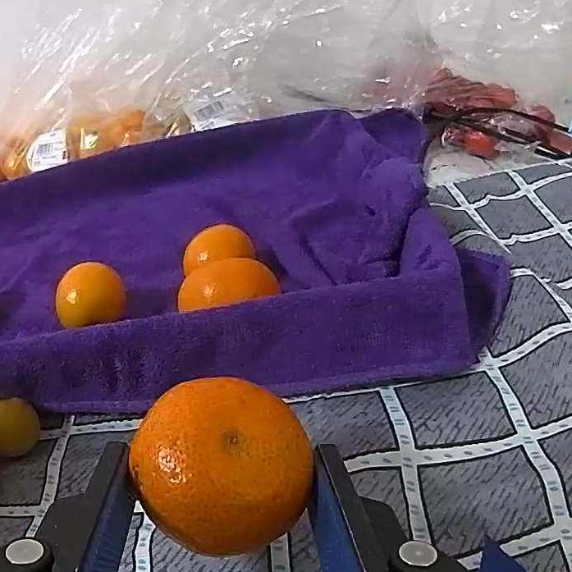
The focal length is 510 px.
Prompt: depth check: moving the purple towel at column 377, row 300 to the orange at column 218, row 452, does it go closer to the camera or farther from it?
[1] closer
[2] farther
Response: [1]

Prompt: The purple towel at column 377, row 300 is the target. Which way does the orange at column 218, row 452 have to move in the image to reach it, right or left?
[1] right
[2] left
Response: [1]

Prompt: Do you think the orange at column 218, row 452 is too wide for the gripper fingers if they open to 10 centimetres?
[1] Yes
[2] No
Response: [2]

Prompt: Say whether the purple towel at column 377, row 300 appears up or down from the orange at column 218, row 452 in the image.
[1] down
[2] up
Response: [2]

